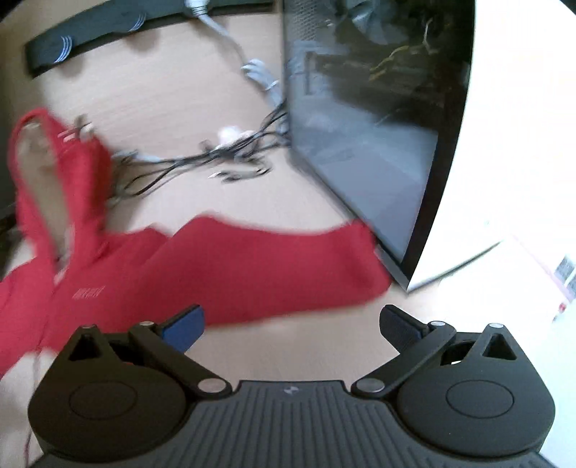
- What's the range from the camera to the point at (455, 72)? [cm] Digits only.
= 13
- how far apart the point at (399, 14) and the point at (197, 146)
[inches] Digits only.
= 17
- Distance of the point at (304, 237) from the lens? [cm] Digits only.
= 30
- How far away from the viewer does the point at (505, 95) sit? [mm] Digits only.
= 135
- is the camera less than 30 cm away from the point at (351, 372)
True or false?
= True
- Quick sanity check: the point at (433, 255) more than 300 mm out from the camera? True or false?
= False
